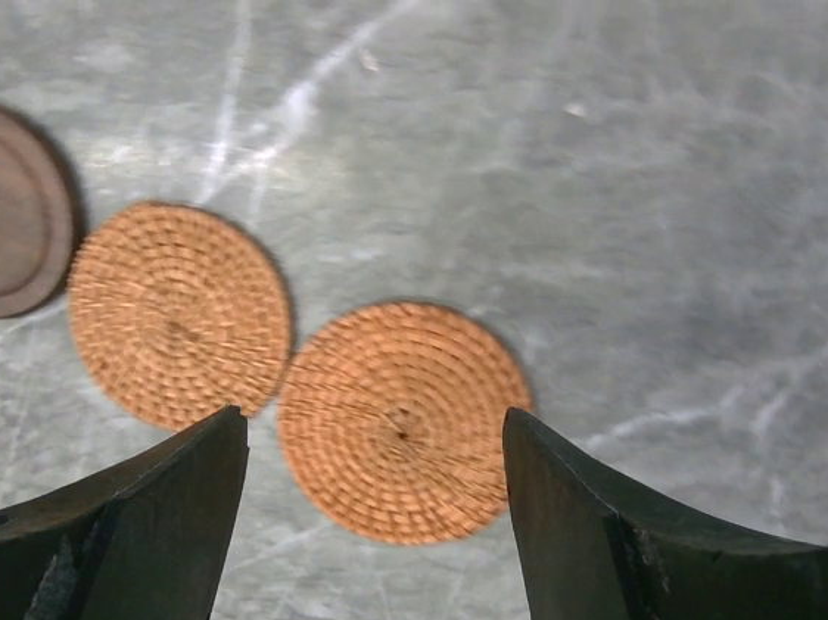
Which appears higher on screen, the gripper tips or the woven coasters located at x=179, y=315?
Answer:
the woven coasters located at x=179, y=315
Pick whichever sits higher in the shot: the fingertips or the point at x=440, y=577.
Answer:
the fingertips
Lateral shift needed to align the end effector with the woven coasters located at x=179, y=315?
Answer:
left: 8.5 centimeters
